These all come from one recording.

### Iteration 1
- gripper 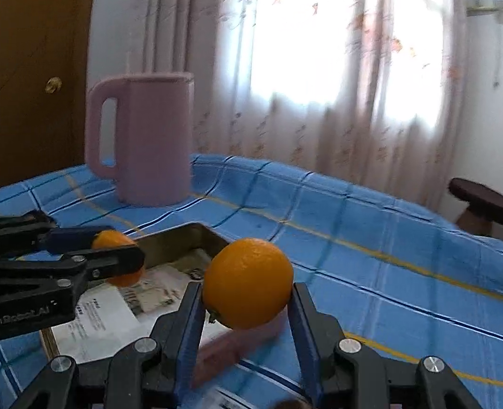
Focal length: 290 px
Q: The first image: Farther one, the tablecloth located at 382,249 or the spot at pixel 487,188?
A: spot at pixel 487,188

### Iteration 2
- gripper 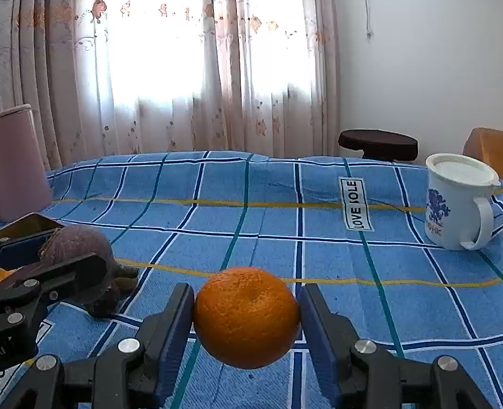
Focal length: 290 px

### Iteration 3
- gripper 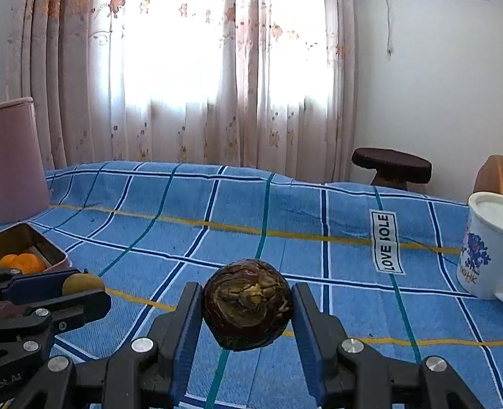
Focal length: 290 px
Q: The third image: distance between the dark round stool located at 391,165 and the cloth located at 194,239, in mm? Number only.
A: 1771

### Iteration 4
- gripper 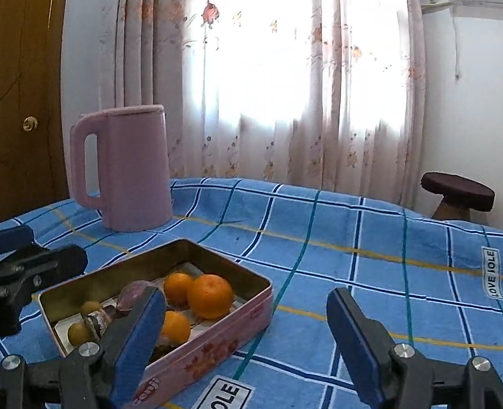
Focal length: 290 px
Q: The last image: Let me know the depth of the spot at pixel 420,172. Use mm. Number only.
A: 2265
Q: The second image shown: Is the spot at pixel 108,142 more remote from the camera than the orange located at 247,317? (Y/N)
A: Y
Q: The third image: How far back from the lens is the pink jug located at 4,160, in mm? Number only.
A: 354
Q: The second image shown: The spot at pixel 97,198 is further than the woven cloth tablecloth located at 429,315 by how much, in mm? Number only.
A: 270
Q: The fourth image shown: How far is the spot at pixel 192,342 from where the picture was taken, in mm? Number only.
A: 194
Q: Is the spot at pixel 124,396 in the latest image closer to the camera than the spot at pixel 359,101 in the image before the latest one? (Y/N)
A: Y
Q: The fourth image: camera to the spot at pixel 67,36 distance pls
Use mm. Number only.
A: 800
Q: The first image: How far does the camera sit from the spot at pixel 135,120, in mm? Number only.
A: 403
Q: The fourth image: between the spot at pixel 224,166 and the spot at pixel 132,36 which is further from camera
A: spot at pixel 224,166
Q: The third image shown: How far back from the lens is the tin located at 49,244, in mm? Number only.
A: 248
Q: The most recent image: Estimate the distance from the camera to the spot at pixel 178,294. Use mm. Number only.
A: 289
